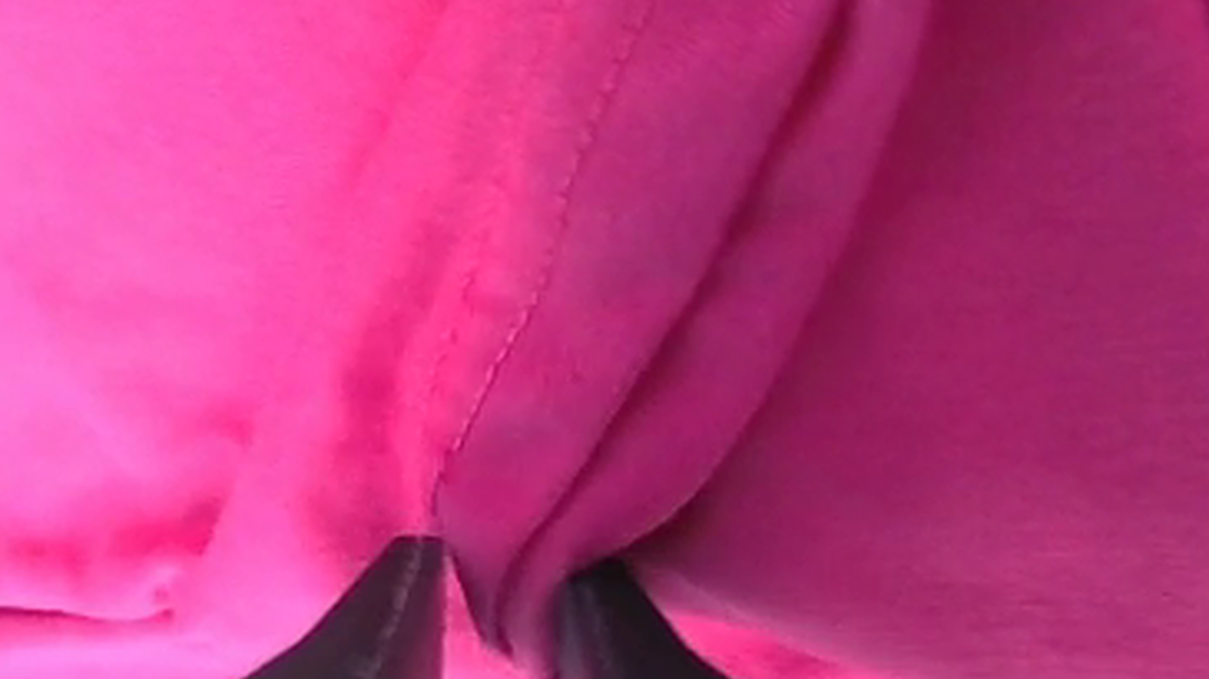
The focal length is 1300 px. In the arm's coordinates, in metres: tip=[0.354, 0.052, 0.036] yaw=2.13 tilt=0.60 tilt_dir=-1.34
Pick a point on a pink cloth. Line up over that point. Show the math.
Pink cloth: pixel (892, 127)
Where the gripper would land: (494, 565)
Error right in the picture ~ 0.031 m
Error up in the picture ~ 0.059 m
Picture right, in the arm's axes = (cos(yaw), sin(yaw)) = (cos(2.13), sin(2.13)) = (-0.531, 0.848)
Picture up, in the arm's axes = (-sin(yaw), cos(yaw)) = (-0.848, -0.531)
Move = error right * picture right + error up * picture up = 0.031 * (-0.531, 0.848) + 0.059 * (-0.848, -0.531) = (-0.066, -0.005) m
New position = tip + move = (0.354, 0.052) + (-0.066, -0.005) = (0.288, 0.047) m
Length of the move = sqrt((-0.066)**2 + (-0.005)**2) = 0.066 m
Lined up before moving (within 0.02 m)? 0.066 >= 0.02, so no
